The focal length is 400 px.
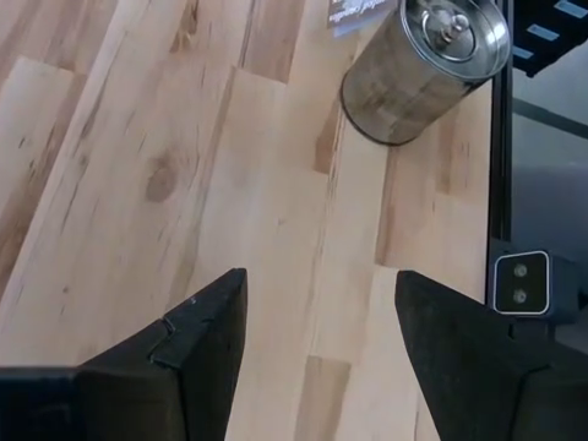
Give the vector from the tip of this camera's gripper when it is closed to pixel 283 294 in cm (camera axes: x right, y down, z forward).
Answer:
(-1.5, 2.9, 15.3)

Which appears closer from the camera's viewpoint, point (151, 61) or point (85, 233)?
point (85, 233)

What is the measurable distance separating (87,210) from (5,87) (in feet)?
0.313

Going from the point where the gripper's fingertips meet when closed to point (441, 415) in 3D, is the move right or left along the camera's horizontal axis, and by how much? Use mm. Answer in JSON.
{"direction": "right", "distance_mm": 23}

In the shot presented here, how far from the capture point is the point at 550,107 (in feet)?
5.433

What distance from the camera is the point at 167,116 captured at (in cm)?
27.1

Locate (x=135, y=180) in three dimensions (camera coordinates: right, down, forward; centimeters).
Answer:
(-10.3, -2.6, 25.4)

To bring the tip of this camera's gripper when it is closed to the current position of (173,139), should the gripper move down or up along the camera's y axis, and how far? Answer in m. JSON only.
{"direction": "up", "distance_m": 0.075}

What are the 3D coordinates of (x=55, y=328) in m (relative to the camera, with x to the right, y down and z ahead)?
(-0.136, 0.062, 0.220)

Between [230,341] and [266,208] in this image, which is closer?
[230,341]

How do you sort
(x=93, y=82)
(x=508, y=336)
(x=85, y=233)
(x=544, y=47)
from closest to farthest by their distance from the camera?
1. (x=508, y=336)
2. (x=85, y=233)
3. (x=93, y=82)
4. (x=544, y=47)

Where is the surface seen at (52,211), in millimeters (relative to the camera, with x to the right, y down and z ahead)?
(-146, -6, 235)

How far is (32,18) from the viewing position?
261mm

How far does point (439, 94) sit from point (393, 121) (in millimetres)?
42

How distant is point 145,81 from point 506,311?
30.0 cm

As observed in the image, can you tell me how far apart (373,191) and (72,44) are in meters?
0.234

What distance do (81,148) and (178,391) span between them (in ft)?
0.773

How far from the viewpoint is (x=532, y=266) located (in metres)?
0.272

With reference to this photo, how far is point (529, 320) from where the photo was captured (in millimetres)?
267

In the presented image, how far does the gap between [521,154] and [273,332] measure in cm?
159.6

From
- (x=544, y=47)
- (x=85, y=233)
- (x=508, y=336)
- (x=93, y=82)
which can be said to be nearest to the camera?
(x=508, y=336)

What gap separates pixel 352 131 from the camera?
309 mm

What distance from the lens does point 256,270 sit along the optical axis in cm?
26.1

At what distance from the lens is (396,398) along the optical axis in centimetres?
26.6

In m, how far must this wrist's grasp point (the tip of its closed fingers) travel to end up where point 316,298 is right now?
0.162

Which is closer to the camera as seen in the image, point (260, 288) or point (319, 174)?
point (260, 288)

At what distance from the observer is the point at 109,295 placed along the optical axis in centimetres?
23.3
